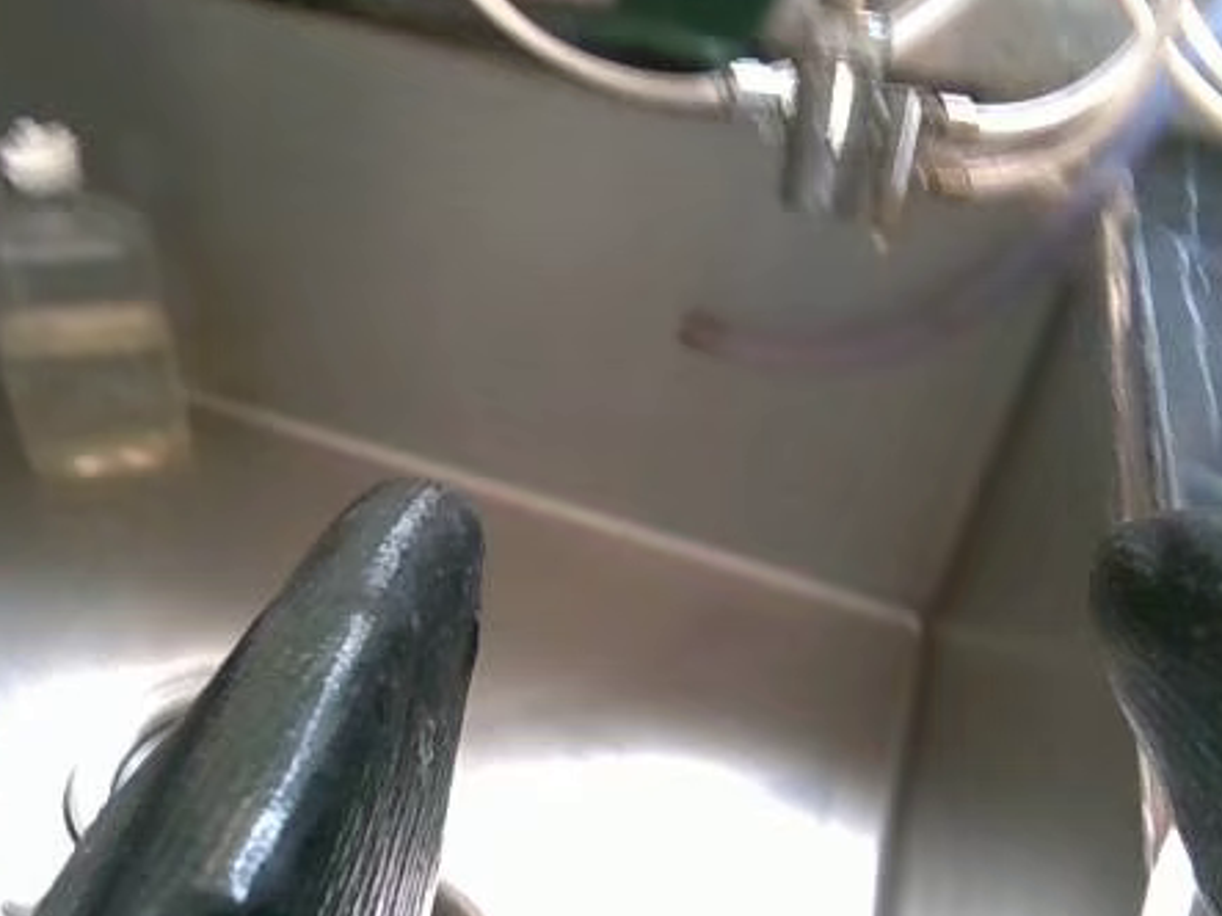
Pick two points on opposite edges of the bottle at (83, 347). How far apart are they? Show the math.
True size ≈ 17.1 cm
Edge pixels: (26, 119), (114, 472)
Size in pixels = √((114 − 26)² + (472 − 119)²) = 364 px
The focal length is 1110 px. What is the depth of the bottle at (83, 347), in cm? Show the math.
Distance from the camera = focal length × true size / size in pixels = 1110 × 17.1 / 364 = 52.1 cm
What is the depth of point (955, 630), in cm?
42.8
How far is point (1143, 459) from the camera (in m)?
0.245
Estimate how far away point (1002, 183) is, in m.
0.303
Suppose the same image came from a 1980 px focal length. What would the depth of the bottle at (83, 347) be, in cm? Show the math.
Distance from the camera = focal length × true size / size in pixels = 1980 × 17.1 / 364 = 93.0 cm
